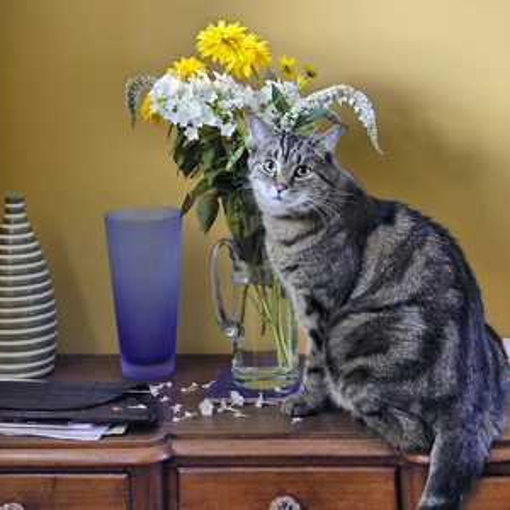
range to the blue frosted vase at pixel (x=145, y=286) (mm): 1369
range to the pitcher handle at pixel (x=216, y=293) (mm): 1328
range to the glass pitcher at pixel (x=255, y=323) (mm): 1329
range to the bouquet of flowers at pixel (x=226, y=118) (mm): 1268
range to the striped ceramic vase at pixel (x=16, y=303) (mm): 1350
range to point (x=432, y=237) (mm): 1264
